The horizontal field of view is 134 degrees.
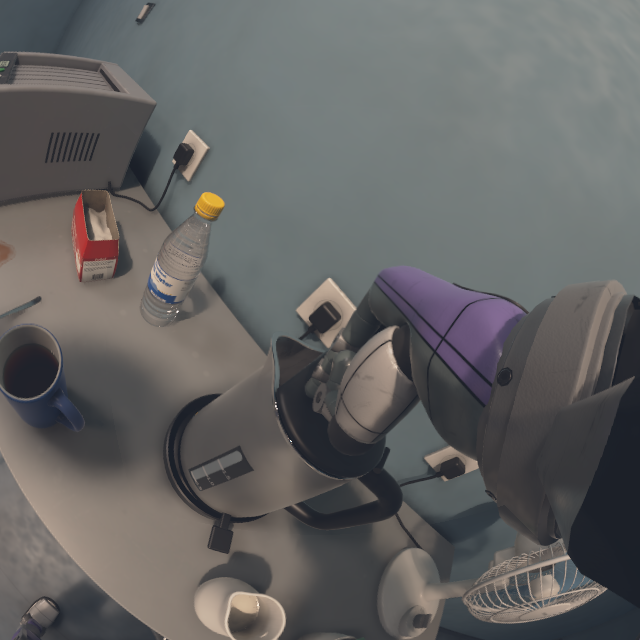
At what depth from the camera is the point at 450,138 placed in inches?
10.94

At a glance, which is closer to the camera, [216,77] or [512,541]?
[216,77]

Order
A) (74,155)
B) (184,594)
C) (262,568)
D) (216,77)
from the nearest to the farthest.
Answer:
(184,594), (262,568), (74,155), (216,77)

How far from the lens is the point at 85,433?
8.35 inches

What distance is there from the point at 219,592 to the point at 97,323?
36.4cm

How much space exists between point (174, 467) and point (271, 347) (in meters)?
0.205

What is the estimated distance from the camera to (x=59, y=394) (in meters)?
0.160

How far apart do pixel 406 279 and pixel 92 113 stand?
0.557m

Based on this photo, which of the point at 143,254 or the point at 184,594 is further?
the point at 143,254

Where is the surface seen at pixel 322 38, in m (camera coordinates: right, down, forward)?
(0.004, -0.460, 0.277)

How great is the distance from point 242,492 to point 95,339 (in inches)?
10.98

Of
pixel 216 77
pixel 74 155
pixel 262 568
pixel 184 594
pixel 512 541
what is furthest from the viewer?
pixel 512 541

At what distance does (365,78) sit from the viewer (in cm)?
28.6

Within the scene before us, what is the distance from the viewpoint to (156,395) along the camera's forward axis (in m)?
0.310

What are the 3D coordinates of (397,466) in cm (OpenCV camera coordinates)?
(15.6, 29.4, 48.0)

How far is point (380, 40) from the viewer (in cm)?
25.0

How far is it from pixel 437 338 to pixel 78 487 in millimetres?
353

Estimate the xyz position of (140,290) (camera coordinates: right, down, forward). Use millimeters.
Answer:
(-294, -48, 380)

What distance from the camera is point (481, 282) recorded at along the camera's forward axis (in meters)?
0.325

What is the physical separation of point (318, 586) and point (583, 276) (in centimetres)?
58.0

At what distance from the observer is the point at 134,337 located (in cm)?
33.1

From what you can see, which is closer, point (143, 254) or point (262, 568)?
point (262, 568)

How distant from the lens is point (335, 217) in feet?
1.250
